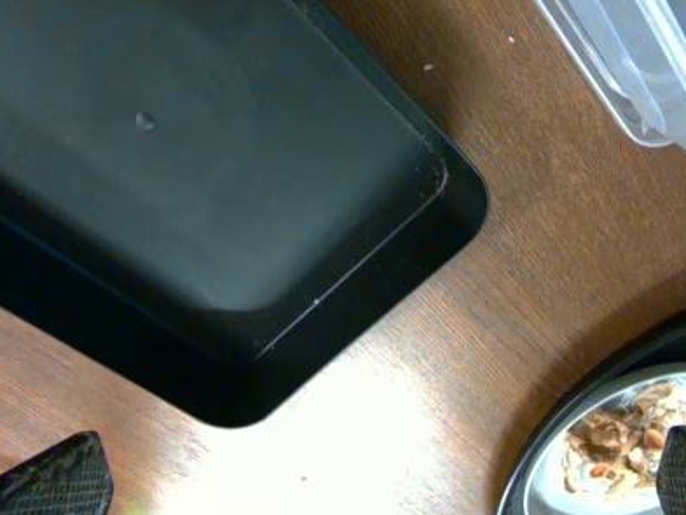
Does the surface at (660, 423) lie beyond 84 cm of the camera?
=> Nope.
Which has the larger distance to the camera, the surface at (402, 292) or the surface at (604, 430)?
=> The surface at (604, 430).
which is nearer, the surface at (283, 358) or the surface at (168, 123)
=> The surface at (168, 123).
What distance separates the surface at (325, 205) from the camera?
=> 29.2 cm.
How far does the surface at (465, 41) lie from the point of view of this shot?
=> 25.7 cm.
